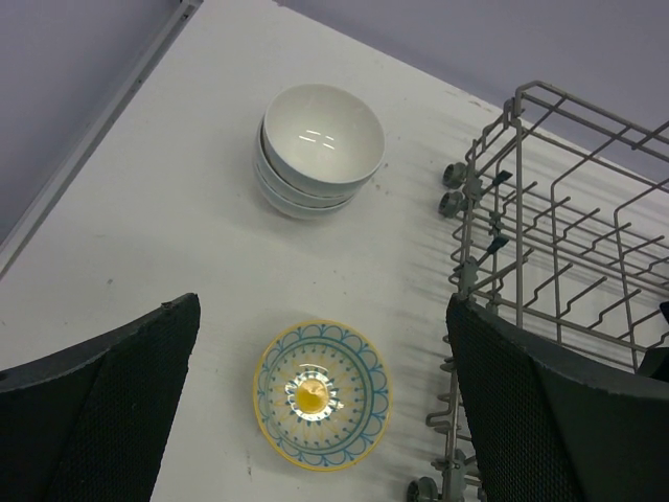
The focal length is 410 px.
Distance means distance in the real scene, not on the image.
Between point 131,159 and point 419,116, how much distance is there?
0.38 metres

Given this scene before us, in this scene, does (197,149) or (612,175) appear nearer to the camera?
(197,149)

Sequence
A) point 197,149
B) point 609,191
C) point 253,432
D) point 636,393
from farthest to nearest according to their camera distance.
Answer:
point 609,191 > point 197,149 > point 253,432 > point 636,393

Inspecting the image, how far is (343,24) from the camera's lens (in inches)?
23.67

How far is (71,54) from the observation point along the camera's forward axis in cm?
41.5

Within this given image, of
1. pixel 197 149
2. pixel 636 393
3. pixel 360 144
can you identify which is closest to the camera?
pixel 636 393

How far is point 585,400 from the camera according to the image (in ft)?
0.23

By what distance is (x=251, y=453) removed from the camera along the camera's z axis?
0.36 m

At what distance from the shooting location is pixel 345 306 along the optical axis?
0.44 meters

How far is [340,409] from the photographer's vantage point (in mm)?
370

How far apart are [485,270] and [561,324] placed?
116 millimetres

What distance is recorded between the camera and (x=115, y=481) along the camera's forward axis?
0.10 m

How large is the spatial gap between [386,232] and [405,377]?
0.17 meters

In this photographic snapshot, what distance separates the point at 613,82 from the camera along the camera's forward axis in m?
0.58

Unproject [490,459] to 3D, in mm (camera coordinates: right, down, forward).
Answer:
(39, 54, 106)

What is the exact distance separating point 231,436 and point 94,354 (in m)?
0.30

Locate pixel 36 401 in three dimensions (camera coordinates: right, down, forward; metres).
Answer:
(-0.055, 0.026, 0.072)

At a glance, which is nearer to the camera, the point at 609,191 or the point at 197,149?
the point at 197,149

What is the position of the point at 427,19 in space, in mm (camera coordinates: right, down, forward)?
(120, -329, 565)

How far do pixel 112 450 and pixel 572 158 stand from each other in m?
0.72

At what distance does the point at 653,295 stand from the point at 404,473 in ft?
1.50

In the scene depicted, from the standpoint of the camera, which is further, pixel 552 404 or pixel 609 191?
pixel 609 191

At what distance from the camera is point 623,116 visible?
2.028ft
